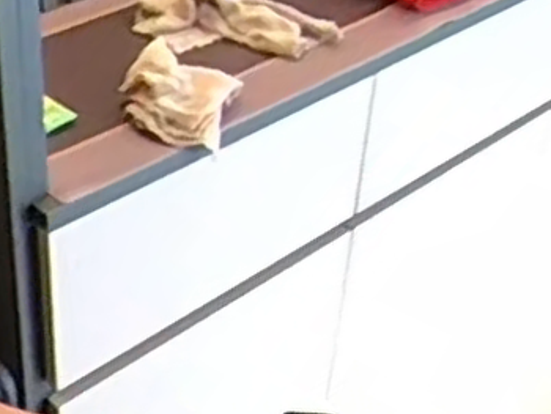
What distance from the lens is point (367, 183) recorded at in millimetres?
1134

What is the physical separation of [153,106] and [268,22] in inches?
7.26

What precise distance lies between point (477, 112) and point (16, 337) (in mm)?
616

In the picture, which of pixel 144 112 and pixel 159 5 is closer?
pixel 144 112

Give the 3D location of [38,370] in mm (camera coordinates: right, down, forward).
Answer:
(-203, 140, 883)

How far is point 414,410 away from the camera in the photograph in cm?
221.7

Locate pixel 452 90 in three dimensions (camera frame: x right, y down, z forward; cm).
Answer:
(19.5, -12.9, 117.3)

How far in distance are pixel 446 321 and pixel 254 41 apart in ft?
3.840

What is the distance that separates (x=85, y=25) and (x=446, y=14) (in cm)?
37.7

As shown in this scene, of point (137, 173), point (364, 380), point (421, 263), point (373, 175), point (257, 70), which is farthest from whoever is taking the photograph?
point (364, 380)

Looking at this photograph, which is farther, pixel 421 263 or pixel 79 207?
pixel 421 263

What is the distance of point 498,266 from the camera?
1966 mm

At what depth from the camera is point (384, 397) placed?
2.175m

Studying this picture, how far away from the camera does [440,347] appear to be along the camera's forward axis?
2.112 m

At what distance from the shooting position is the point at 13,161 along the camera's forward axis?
2.509 feet

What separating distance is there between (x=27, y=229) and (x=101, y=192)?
65mm

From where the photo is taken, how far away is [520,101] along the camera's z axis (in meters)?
1.282

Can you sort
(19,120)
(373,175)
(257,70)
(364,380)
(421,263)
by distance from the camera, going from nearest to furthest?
(19,120)
(257,70)
(373,175)
(421,263)
(364,380)

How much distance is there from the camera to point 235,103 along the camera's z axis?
3.011 ft

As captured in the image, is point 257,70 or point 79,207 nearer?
point 79,207

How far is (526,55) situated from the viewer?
1.270 metres

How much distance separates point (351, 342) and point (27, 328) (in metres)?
1.211

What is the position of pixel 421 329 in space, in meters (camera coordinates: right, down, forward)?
(0.279, 0.237, 2.065)
